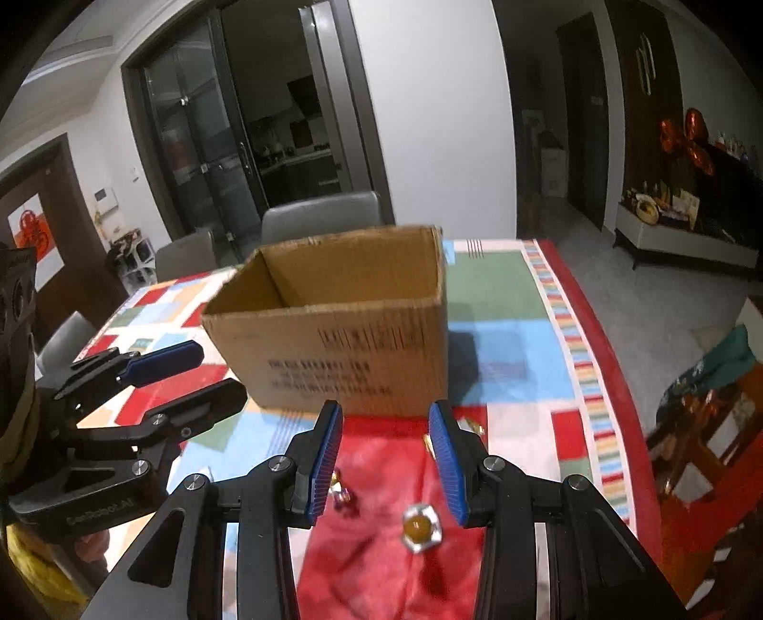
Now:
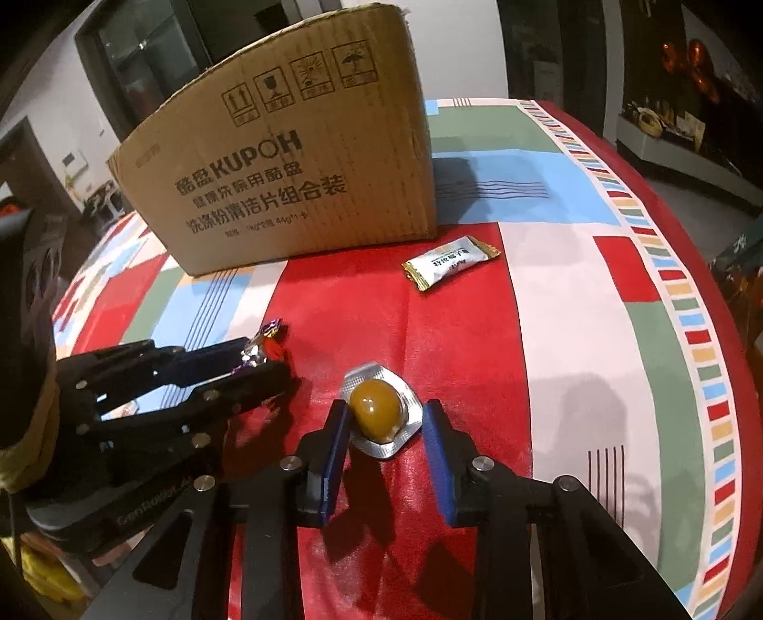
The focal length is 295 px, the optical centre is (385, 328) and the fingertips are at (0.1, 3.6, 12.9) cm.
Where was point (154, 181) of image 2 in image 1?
[248, 352]
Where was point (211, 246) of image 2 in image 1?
[286, 397]
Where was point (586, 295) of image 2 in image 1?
[536, 457]
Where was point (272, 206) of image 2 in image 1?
[341, 392]
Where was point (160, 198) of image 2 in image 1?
[251, 362]
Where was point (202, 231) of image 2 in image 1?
[282, 389]
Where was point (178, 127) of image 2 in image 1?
[278, 332]
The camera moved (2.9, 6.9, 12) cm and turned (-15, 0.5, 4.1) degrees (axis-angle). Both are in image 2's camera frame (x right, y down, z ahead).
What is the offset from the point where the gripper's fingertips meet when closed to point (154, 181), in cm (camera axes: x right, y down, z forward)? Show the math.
In image 1: (248, 352)
Lens distortion: too large to triangulate
Depth: about 14.2 cm
Right of the camera: about -16.7 cm
Down from the camera: about -10.6 cm
Offset = (right, down, depth) - fingertips = (-16.7, -10.6, 14.2) - (0.1, 3.6, 12.9) = (-16.8, -14.2, 1.3) cm
Would the fingertips close on that exact spot? no
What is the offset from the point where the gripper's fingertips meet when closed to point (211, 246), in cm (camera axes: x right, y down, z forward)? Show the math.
In image 1: (286, 397)
Lens distortion: too large to triangulate
Depth: about 20.2 cm
Right of the camera: about -14.2 cm
Down from the camera: about -6.7 cm
Offset = (right, down, depth) - fingertips = (-14.2, -6.7, 20.2) - (0.1, 3.6, 12.9) = (-14.3, -10.3, 7.3) cm
Would the fingertips close on that exact spot? no
